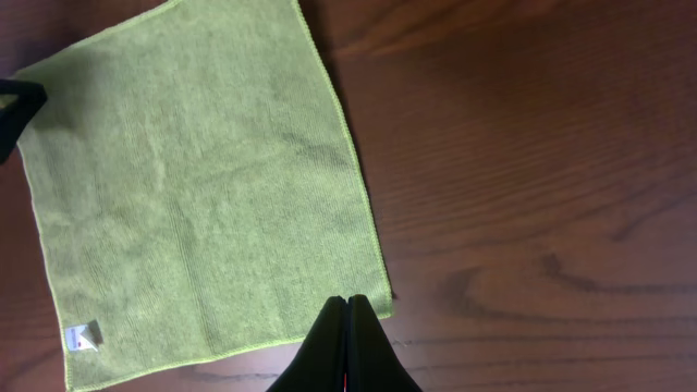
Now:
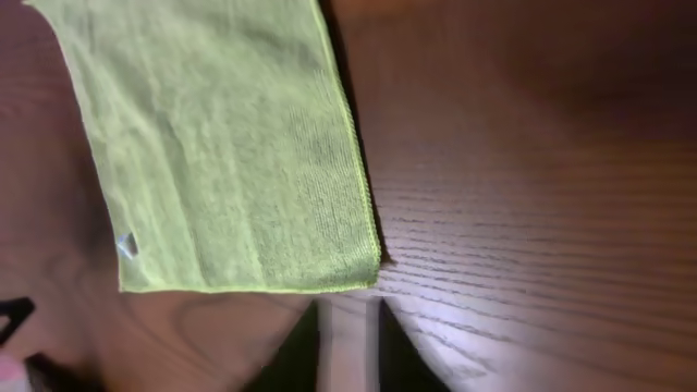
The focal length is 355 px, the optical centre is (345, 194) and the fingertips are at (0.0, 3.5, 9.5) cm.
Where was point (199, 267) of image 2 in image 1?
[202, 336]
